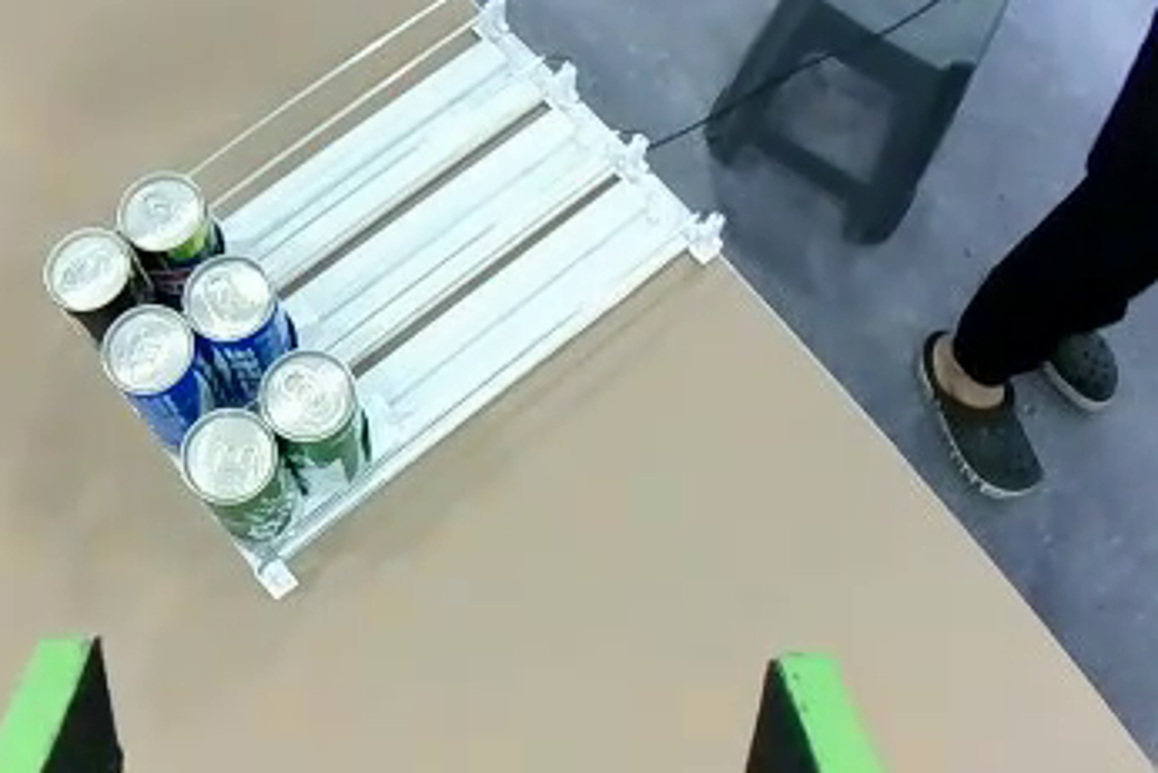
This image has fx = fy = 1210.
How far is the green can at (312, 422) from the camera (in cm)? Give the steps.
Actual span ≈ 4.6 cm
Opposite edges: (275, 435), (358, 407)
Span in pixels = √((358 − 275)² + (435 − 407)²) = 88 px
Depth = focal length × actual span ÷ span in pixels = 1210 × 4.6 ÷ 88 = 63.2 cm
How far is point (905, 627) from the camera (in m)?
0.719
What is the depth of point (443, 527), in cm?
75.2
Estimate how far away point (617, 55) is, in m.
1.908
